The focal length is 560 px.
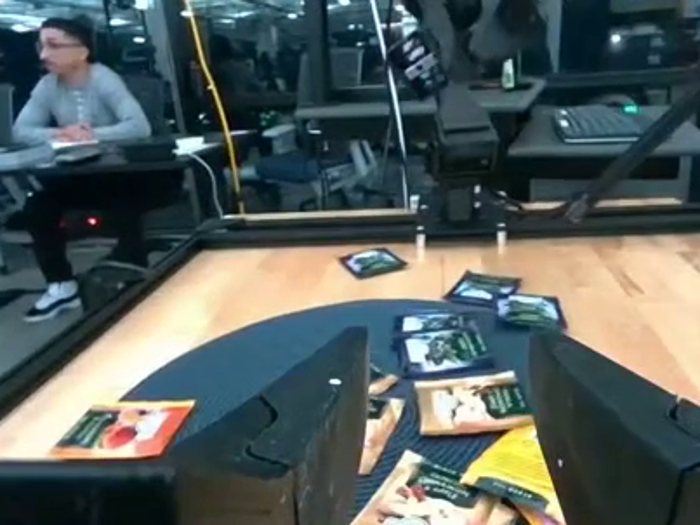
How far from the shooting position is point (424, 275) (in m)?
0.646

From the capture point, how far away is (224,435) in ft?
0.212

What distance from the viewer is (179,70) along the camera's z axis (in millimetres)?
3088

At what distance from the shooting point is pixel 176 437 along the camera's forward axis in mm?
407

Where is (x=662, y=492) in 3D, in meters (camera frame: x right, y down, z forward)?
(0.035, 0.026, 0.060)

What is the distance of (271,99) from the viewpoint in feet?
12.012

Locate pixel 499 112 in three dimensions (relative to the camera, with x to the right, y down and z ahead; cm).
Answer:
(28.5, -28.6, 104.2)

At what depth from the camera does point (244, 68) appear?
363.8 cm

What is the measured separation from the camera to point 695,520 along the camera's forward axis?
0.179ft

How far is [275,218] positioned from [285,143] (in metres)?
2.659

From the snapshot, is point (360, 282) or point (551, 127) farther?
point (551, 127)

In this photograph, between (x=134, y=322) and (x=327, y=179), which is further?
(x=327, y=179)

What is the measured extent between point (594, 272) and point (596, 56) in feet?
9.116

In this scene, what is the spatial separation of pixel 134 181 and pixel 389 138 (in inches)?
57.33

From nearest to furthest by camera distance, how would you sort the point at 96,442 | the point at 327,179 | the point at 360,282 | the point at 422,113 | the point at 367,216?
the point at 96,442
the point at 360,282
the point at 367,216
the point at 422,113
the point at 327,179

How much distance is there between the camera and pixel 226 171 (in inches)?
86.95

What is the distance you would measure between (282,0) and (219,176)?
186.0cm

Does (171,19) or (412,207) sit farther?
(171,19)

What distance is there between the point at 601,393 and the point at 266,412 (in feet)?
0.147

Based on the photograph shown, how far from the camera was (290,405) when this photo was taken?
72 mm

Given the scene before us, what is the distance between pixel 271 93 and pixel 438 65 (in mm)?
3334

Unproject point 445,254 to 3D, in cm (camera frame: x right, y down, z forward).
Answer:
(12.2, -1.0, 70.7)

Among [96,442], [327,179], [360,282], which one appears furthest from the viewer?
[327,179]
